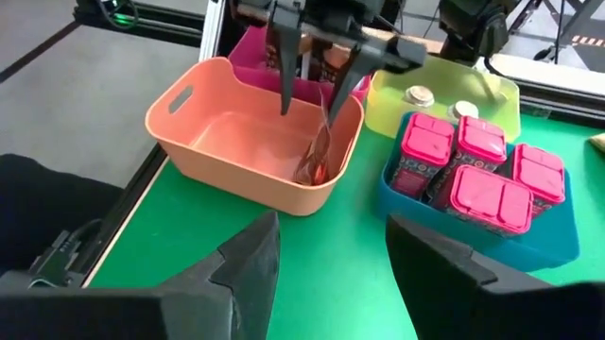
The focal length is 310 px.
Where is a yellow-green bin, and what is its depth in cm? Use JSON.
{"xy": [502, 90], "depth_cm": 42.2}
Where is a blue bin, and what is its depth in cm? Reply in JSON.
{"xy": [558, 247], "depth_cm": 28.1}
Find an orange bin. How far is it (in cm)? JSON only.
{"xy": [203, 155], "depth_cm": 28.6}
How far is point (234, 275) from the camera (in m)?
0.061
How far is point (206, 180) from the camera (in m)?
0.335
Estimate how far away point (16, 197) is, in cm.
51.9
